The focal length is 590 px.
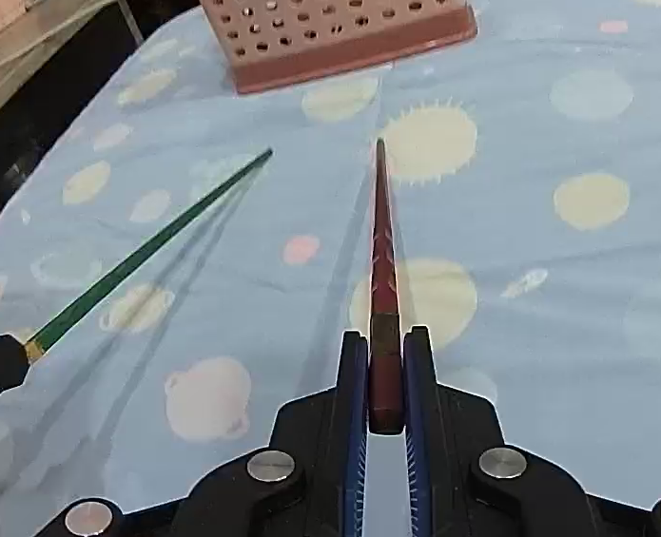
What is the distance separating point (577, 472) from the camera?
17.0 cm

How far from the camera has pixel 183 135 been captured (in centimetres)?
41.2

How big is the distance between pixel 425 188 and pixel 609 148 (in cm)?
9.4

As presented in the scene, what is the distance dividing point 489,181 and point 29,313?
0.913ft

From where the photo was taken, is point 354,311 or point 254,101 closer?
point 354,311

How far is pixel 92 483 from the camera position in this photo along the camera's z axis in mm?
233

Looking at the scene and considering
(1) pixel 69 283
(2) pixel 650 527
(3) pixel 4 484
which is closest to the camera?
(2) pixel 650 527

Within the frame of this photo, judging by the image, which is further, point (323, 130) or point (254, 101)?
point (254, 101)

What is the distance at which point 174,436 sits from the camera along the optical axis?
237 millimetres

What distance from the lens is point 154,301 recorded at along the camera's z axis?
29.9 centimetres

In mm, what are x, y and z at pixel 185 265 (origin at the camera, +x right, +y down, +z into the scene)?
(-78, -1, 311)

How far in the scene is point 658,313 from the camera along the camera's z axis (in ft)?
0.639

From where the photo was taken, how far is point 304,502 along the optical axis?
0.253 feet

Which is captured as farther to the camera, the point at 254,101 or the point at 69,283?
the point at 254,101

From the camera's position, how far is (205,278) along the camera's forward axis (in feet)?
0.978

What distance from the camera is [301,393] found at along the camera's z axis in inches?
9.10

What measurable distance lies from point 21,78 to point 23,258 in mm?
245

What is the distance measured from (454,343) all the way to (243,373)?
90mm

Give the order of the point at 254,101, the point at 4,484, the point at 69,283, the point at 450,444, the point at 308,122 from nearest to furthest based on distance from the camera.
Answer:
the point at 450,444
the point at 4,484
the point at 69,283
the point at 308,122
the point at 254,101

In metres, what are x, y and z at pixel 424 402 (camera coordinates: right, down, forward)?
(0.015, 0.022, 0.096)

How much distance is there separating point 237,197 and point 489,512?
0.286m

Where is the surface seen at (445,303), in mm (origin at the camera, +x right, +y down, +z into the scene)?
(47, 15, 237)

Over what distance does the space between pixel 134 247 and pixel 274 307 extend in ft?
0.388
